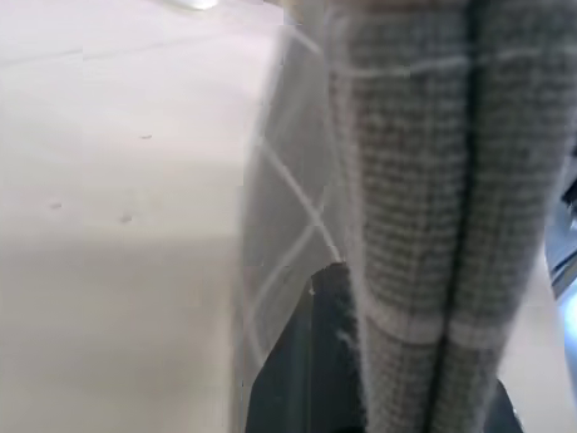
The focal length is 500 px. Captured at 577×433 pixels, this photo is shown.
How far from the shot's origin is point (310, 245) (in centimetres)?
10.9

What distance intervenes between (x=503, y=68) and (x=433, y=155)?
0.01 metres

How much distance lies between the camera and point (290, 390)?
0.06 meters

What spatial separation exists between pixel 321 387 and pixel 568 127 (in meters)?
0.04

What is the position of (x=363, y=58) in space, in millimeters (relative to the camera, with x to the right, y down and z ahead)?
(7, -15, 48)

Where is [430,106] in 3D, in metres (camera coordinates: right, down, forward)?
(0.014, -0.010, 0.046)

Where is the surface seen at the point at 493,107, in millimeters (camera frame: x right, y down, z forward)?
(20, -10, 46)

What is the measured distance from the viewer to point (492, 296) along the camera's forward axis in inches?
1.98

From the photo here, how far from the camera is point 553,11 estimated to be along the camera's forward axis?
0.04 meters

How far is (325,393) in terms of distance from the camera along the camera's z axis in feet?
0.19

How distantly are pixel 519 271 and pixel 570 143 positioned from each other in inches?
0.55

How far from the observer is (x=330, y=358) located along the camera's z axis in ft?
0.20

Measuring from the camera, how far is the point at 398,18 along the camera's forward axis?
4.6 centimetres

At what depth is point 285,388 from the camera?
62mm

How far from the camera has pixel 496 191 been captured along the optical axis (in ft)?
0.16
